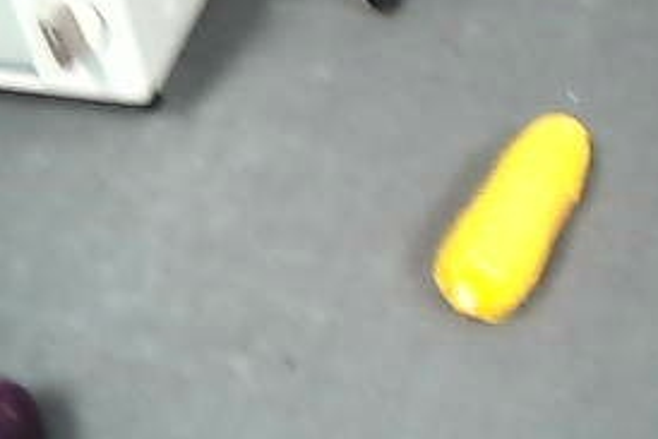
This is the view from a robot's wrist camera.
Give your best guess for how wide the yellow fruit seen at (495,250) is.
About 4.3 cm

